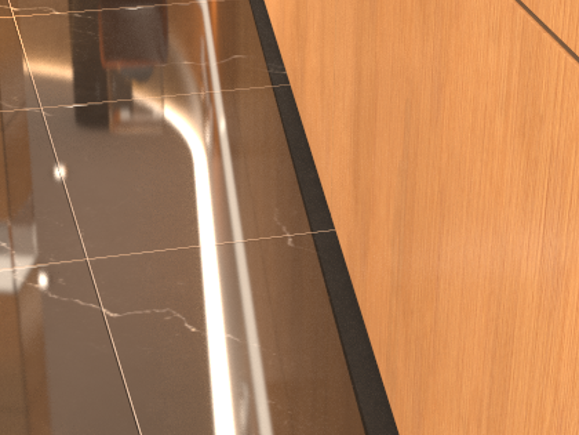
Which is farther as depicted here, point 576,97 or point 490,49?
point 490,49

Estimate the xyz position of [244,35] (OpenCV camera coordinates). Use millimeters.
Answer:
(-157, -637, 4251)

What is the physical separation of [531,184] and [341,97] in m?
1.29

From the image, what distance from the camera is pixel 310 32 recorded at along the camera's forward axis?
9.68ft

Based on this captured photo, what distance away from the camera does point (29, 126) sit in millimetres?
3452

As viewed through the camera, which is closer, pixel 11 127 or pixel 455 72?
pixel 455 72

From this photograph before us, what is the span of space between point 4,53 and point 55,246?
149cm

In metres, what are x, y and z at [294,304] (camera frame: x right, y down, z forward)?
(0.01, 0.18, 2.56)

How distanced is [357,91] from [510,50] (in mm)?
1010

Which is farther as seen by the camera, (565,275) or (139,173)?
(139,173)

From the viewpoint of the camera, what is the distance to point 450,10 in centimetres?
152

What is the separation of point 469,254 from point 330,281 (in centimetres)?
119

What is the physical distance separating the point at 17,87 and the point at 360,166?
1.80 meters

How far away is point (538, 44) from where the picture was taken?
117 centimetres

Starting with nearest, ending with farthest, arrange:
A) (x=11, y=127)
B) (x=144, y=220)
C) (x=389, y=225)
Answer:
1. (x=389, y=225)
2. (x=144, y=220)
3. (x=11, y=127)

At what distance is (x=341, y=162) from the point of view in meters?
2.52

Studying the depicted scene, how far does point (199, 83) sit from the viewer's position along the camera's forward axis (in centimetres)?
379

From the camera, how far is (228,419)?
2189 mm

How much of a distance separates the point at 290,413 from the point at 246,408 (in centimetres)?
8

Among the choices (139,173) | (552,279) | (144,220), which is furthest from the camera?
(139,173)

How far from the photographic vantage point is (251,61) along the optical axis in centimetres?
399

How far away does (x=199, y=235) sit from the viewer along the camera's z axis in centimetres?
284

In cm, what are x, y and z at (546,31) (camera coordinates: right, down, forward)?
(24, -18, 116)
